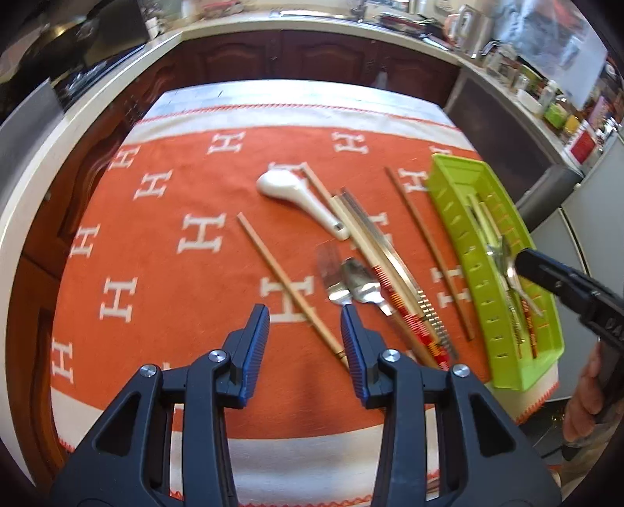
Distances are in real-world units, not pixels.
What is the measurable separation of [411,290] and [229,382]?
0.191 meters

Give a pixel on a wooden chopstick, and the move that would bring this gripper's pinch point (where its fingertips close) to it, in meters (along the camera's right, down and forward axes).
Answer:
(280, 272), offset (-0.022, -0.011, 0.081)

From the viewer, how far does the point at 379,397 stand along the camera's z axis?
6.4cm

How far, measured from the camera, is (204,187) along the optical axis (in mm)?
256

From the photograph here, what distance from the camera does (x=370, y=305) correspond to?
0.676ft

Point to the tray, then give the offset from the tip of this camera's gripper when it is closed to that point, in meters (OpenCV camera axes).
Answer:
(463, 242), offset (0.179, -0.038, 0.101)

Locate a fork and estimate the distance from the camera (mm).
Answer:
(328, 272), 219 mm

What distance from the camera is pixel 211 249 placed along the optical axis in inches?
8.63

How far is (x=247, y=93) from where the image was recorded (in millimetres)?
389

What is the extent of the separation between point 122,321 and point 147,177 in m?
0.188

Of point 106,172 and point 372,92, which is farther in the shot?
point 372,92

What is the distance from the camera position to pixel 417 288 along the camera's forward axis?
21.4cm

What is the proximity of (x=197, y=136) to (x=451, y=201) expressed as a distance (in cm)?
35.6

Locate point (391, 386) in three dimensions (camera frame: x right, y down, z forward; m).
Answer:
(0.029, 0.047, 0.067)

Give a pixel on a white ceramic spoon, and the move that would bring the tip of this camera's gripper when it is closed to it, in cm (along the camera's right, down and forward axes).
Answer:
(289, 187), offset (-1.7, -9.5, 11.2)

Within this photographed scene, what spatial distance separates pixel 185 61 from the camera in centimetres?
58.6

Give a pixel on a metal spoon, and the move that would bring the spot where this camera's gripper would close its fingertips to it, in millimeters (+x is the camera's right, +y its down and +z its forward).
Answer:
(357,276), offset (47, -7, 79)

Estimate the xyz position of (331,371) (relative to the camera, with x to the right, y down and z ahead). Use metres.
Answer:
(0.021, 0.102, 0.175)

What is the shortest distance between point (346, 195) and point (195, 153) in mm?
209

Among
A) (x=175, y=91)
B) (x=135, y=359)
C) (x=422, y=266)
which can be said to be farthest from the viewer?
(x=175, y=91)

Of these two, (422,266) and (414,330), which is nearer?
(414,330)

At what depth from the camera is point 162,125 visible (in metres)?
0.321
